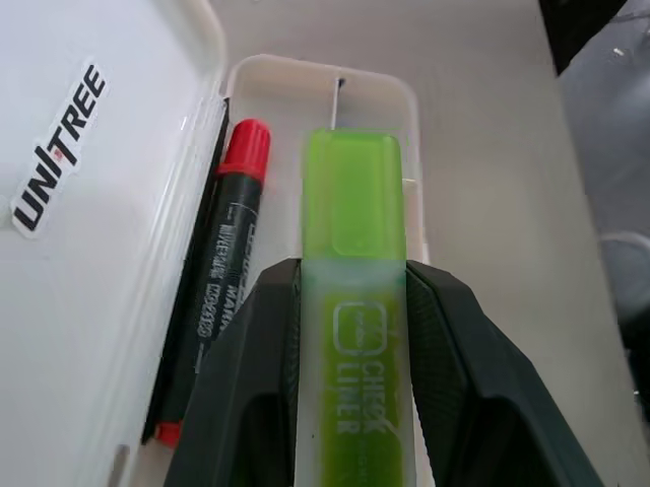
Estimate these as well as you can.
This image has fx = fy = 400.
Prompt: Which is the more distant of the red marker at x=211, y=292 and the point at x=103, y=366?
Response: red marker at x=211, y=292

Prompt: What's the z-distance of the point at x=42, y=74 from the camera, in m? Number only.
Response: 0.095

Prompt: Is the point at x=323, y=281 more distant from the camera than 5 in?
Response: no

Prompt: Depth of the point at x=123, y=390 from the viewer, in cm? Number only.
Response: 11.4

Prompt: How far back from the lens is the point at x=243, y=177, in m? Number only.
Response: 0.164

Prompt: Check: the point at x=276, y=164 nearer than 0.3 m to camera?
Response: yes

